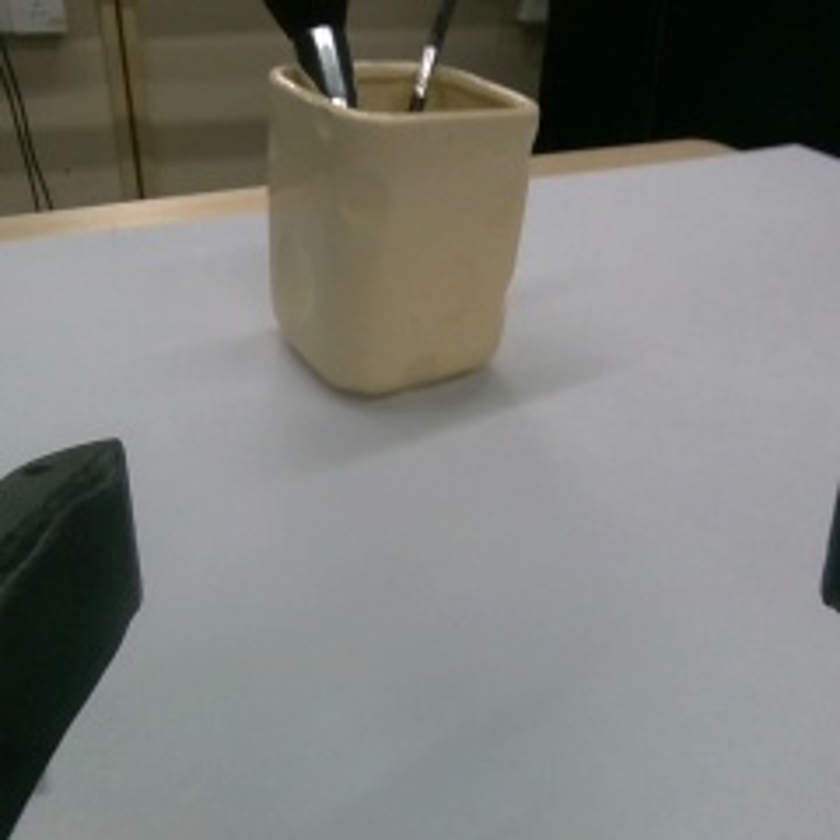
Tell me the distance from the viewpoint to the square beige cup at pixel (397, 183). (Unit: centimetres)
24.6 centimetres
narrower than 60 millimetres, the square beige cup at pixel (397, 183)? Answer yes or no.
no
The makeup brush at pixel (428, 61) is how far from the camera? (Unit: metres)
0.304 metres
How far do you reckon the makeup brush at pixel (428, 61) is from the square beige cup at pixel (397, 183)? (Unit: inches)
3.5 inches
